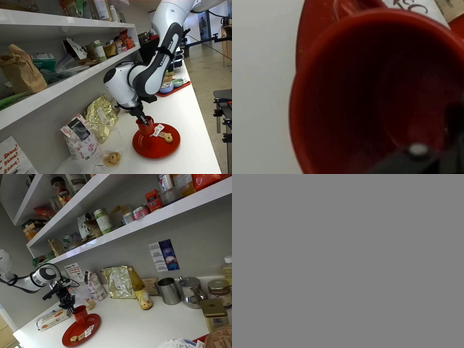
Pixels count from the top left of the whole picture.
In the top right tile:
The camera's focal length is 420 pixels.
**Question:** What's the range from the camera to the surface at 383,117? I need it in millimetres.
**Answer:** 252 millimetres

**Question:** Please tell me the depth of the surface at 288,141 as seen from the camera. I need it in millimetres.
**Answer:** 348 millimetres

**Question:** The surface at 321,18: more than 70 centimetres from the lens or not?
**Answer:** no

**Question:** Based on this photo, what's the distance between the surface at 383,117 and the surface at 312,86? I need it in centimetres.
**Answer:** 6.7 centimetres

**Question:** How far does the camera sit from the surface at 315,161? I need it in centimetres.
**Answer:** 19.6 centimetres

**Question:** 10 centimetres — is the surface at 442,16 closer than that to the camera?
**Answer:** no

